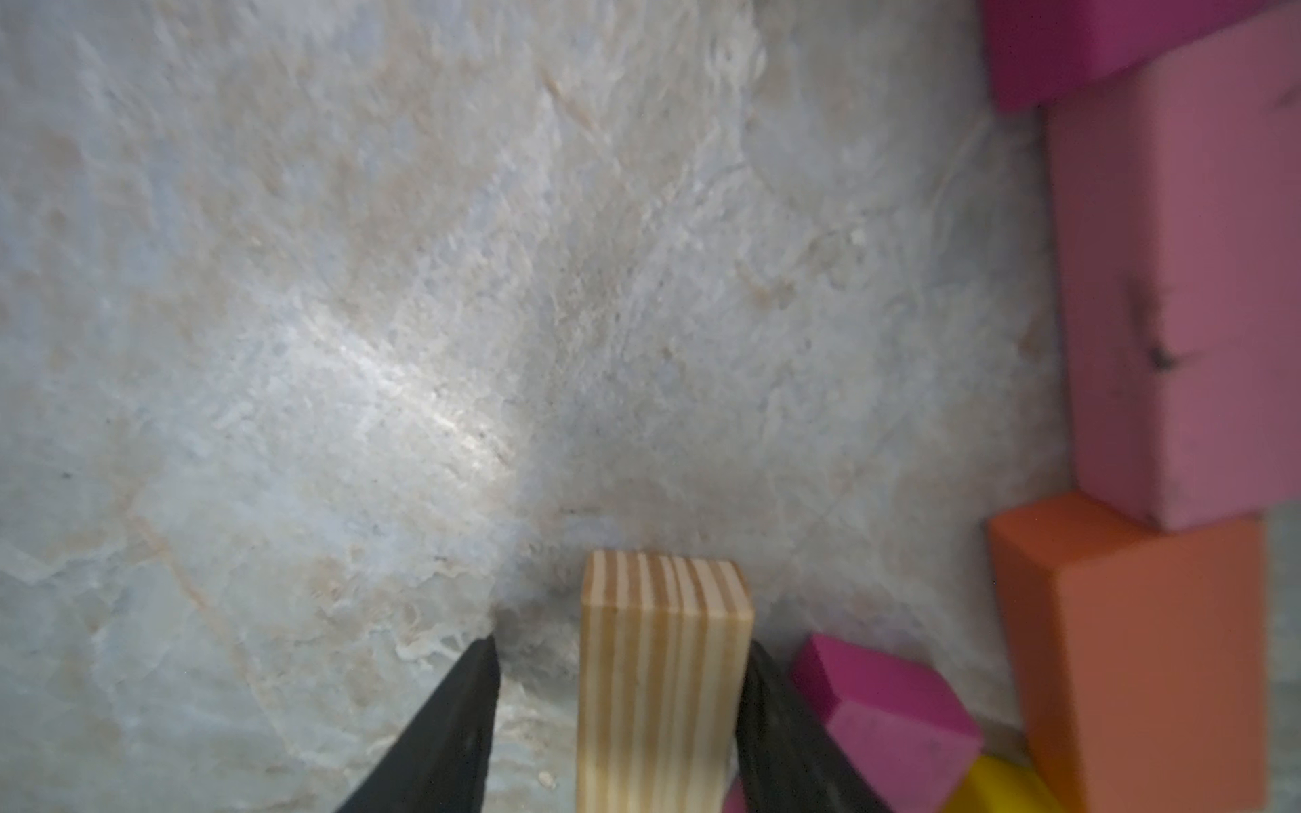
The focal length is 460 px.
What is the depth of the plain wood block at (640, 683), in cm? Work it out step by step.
Real size ≈ 2.8 cm
Edge pixels: (580, 681), (740, 687)
Size in the image = sqrt((740 - 580)^2 + (687 - 681)^2) = 160 px
Distance = focal length * real size / size in the image = 460 * 2.8 / 160 = 8.1 cm
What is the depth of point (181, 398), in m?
0.09
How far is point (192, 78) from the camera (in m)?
0.07
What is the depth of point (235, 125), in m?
0.07
